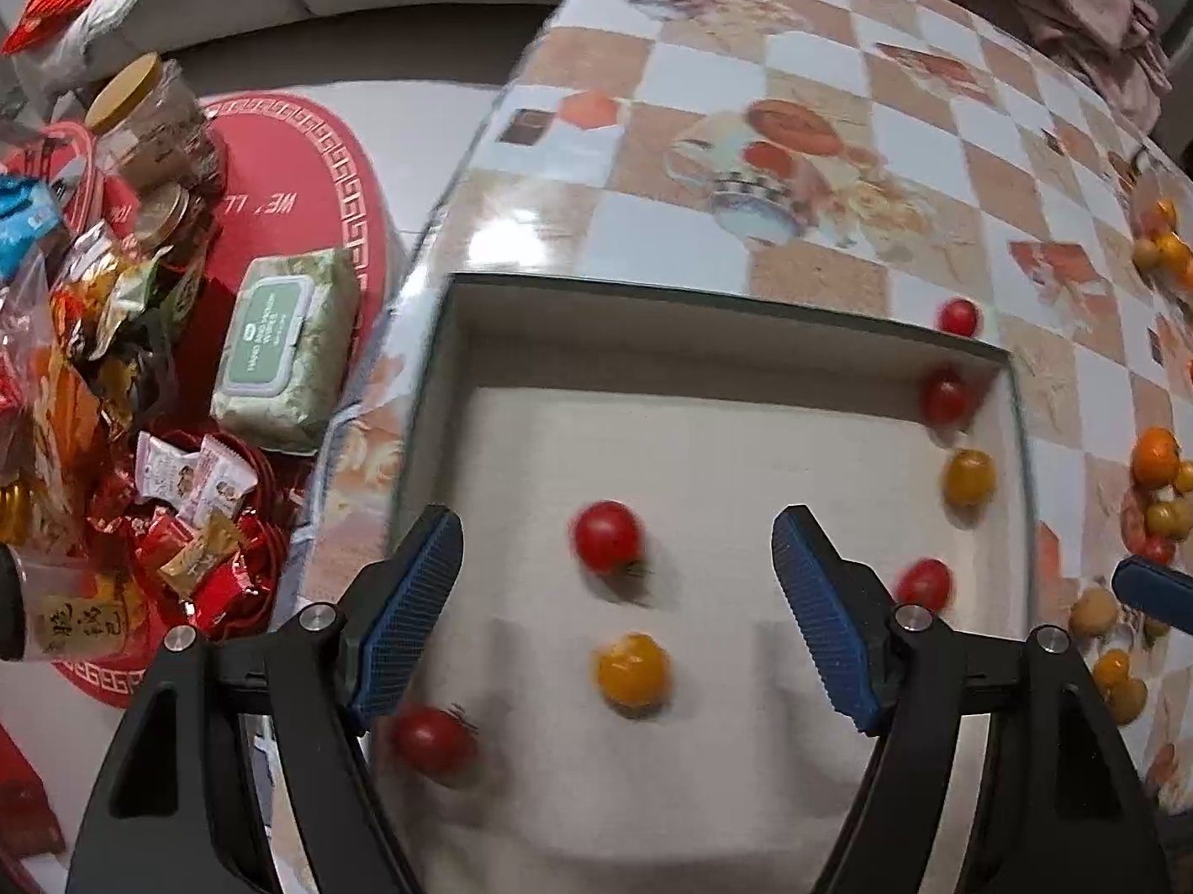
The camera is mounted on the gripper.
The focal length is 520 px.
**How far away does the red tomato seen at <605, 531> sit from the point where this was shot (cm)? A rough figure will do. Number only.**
14

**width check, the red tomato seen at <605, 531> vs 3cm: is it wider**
no

